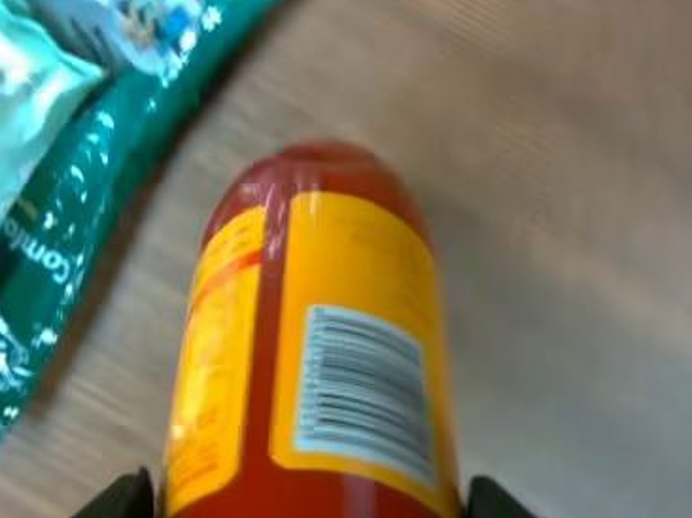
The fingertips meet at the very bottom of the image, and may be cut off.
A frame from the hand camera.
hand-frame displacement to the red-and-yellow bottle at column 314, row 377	0 centimetres to the right; 2 centimetres up; 0 centimetres forward.
